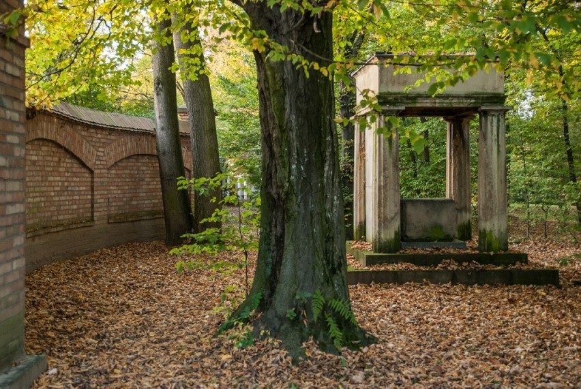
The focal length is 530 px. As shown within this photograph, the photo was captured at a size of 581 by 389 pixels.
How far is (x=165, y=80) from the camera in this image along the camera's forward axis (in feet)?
39.5

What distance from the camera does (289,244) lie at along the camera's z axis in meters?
5.08

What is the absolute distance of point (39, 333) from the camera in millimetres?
5582

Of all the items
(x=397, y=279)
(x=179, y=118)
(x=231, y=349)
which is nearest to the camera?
(x=231, y=349)

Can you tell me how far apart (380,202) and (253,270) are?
267 centimetres

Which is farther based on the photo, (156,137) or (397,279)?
(156,137)

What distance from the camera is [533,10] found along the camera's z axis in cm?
1034

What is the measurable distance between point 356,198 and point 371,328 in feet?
14.9

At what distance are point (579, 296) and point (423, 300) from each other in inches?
98.7

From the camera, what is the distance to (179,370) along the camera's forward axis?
182 inches

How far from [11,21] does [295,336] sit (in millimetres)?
3500

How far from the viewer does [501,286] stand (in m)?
8.42

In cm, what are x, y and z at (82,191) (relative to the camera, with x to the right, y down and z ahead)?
(-427, -7, 1093)

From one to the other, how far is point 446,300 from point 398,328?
1735 millimetres

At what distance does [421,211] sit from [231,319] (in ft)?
17.5

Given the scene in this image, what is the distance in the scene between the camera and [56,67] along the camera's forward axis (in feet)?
27.6

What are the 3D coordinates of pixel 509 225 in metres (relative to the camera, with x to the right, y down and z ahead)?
(7.49, 1.07, 18.14)

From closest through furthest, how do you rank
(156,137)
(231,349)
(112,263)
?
(231,349) < (112,263) < (156,137)

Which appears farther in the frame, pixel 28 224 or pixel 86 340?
pixel 28 224

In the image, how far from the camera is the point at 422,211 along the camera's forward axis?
971cm

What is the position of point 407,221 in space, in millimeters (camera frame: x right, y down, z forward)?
(2125, 483, 9656)

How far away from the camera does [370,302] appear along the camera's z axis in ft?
23.7

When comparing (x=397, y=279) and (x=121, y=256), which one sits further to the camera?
(x=121, y=256)
